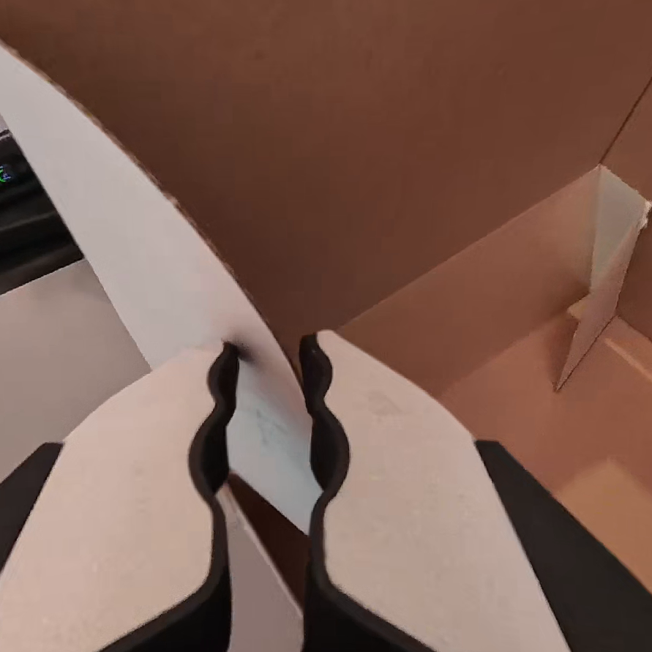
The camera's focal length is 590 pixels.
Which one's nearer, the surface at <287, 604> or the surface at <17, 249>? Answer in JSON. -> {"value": "surface at <287, 604>"}
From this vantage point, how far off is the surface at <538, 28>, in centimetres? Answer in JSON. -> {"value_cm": 23.3}
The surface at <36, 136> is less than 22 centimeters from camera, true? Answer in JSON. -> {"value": true}
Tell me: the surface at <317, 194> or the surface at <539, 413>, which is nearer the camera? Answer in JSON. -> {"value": "surface at <317, 194>"}
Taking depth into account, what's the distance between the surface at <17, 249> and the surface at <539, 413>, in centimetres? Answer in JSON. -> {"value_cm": 45.8}
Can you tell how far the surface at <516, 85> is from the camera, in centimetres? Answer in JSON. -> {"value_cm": 24.9}
